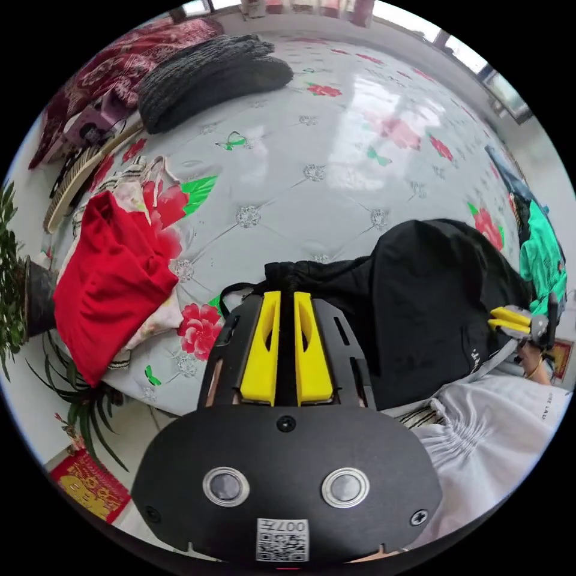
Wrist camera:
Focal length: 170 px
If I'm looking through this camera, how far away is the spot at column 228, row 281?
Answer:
16.9 cm
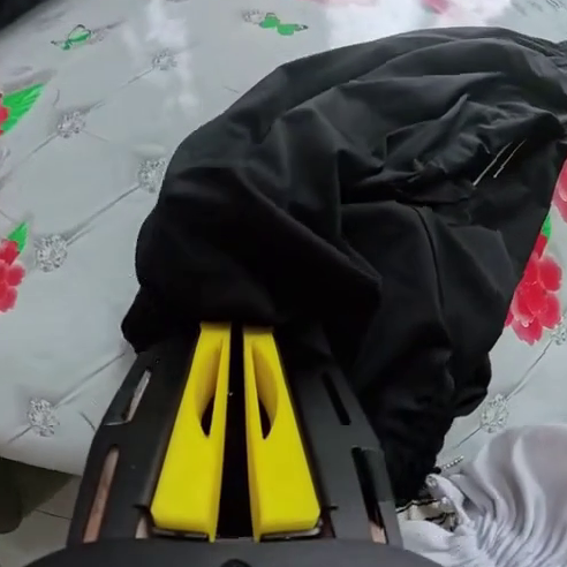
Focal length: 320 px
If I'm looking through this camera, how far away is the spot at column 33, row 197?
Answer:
19.6 cm
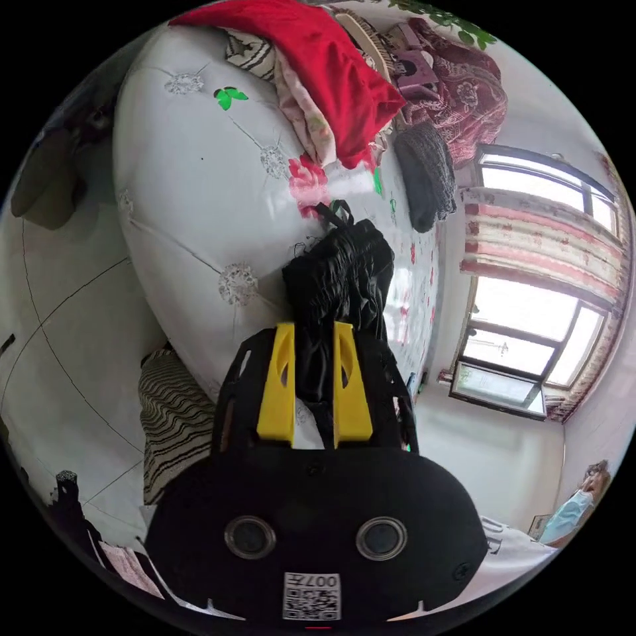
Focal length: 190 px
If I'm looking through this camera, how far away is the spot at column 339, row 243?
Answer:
15.2 cm
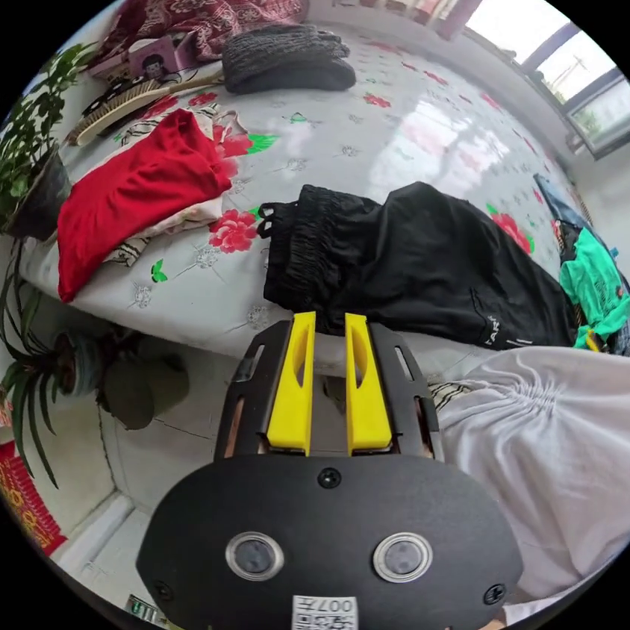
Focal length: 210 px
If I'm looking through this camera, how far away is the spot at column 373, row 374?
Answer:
8.1 cm
